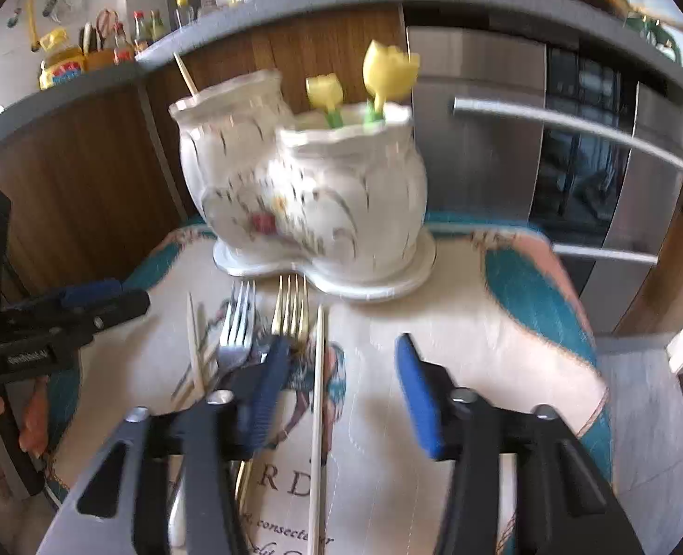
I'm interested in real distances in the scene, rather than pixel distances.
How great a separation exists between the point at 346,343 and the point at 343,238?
0.066 metres

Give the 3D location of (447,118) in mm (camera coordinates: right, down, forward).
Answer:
(147, -217, 333)

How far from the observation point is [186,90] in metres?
0.361

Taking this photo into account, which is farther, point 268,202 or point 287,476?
point 268,202

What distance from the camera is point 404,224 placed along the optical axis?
0.156 metres

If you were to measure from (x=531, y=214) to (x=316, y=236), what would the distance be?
0.425m

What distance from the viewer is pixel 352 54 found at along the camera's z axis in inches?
11.75

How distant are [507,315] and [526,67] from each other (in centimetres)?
34.3

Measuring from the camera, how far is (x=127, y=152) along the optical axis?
37.4 cm

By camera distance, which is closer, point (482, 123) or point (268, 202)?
point (268, 202)

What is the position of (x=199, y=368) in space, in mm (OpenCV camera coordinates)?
(-95, 61, 169)

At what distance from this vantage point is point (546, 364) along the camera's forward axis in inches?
5.31

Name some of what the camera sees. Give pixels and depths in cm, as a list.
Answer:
- white two-pot ceramic utensil holder (315, 190): 13.8 cm
- steel oven (553, 152): 106.8 cm

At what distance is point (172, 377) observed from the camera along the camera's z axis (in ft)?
0.544

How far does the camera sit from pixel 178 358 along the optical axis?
0.177 m

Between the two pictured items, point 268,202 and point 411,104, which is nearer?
point 268,202

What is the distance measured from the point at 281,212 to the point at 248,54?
341 millimetres

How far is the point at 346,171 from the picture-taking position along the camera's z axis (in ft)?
0.429
